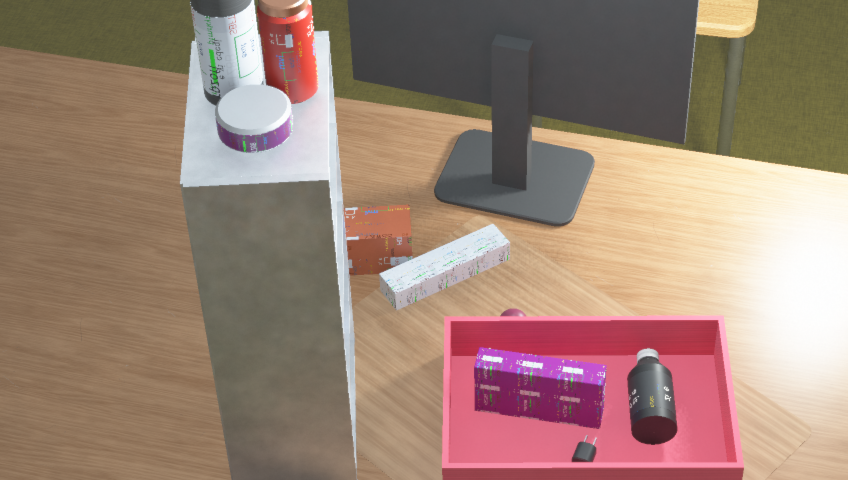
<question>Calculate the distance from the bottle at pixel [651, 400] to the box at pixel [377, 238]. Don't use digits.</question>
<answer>Forty-seven centimetres</answer>
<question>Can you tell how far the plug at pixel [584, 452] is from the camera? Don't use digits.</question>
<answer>Two hundred thirty centimetres</answer>
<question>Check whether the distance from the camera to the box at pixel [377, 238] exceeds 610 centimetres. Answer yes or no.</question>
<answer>No</answer>
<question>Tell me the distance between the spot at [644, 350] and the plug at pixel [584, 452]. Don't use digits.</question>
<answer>Eighteen centimetres</answer>
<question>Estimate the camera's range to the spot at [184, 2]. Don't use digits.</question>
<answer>Four hundred fourteen centimetres</answer>
